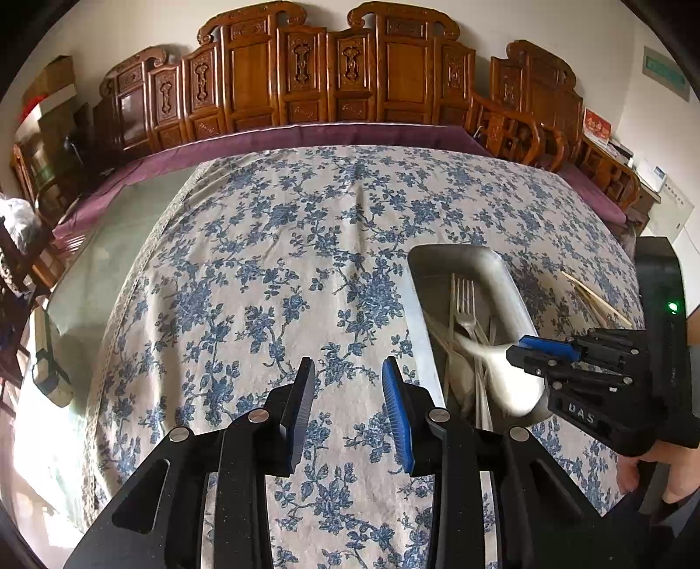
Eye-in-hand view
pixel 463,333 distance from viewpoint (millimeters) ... 275
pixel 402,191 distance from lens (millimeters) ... 451
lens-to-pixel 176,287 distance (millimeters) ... 314
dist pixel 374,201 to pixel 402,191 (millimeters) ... 68
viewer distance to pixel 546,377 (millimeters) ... 138
